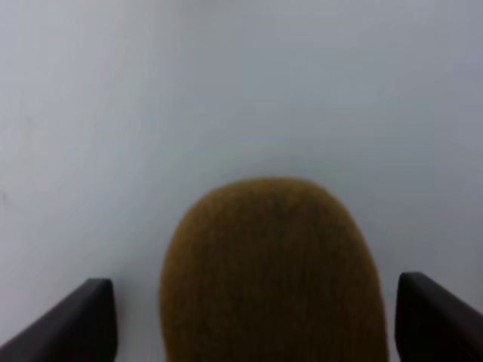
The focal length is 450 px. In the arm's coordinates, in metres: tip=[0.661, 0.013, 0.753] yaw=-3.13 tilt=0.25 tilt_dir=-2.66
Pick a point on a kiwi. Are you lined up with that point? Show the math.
Kiwi: pixel (264, 257)
Spot straight below the gripper: (258, 300)
Offset right in the picture ~ -0.002 m
Offset up in the picture ~ 0.018 m
Picture right, in the arm's axes = (cos(yaw), sin(yaw)) = (cos(-3.13), sin(-3.13)) = (-1.000, -0.012)
Picture up, in the arm's axes = (-sin(yaw), cos(yaw)) = (0.012, -1.000)
Move = offset right * picture right + offset up * picture up = -0.002 * (-1.000, -0.012) + 0.018 * (0.012, -1.000) = (0.002, -0.018) m
New position = tip + move = (0.661, 0.013) + (0.002, -0.018) = (0.663, -0.005) m
Length of the move = sqrt(0.002**2 + (-0.018)**2) = 0.018 m
Lined up (within 0.02 m)? 0.018 < 0.02, so yes
